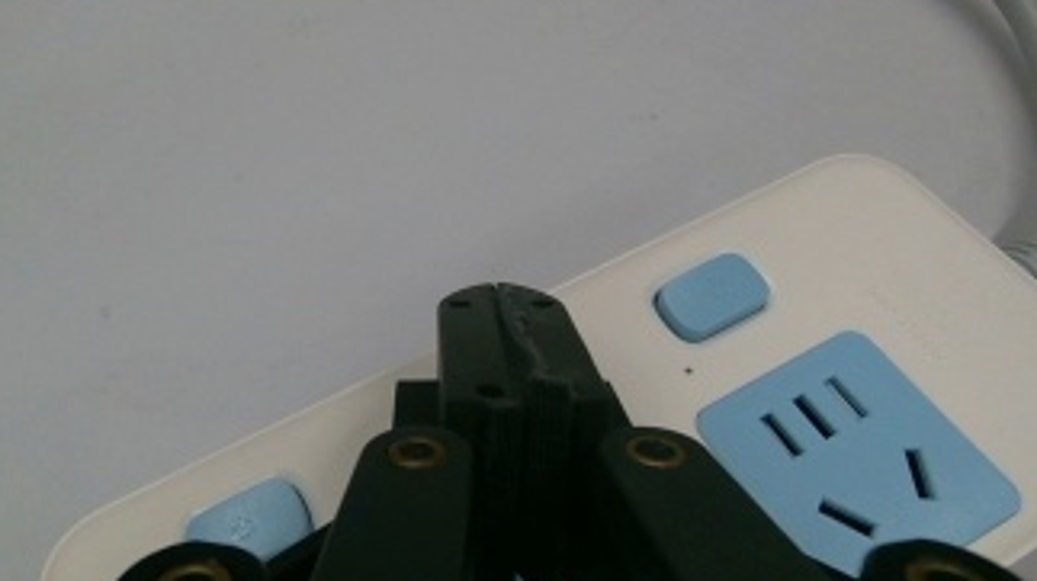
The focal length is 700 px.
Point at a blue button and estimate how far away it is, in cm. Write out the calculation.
Pixel: (714, 293)
Edge pixels: (697, 268), (727, 329)
Size in the image = √((727 − 697)² + (329 − 268)²) = 68 px
Actual size ≈ 1.2 cm
Distance = focal length × actual size ÷ size in the image = 700 × 1.2 ÷ 68 = 12.4 cm
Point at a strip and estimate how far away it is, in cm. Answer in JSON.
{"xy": [794, 245], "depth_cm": 12.3}
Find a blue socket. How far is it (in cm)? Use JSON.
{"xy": [858, 463], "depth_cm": 10.3}
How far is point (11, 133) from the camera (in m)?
0.19
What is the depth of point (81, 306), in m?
0.16
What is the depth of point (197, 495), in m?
0.11
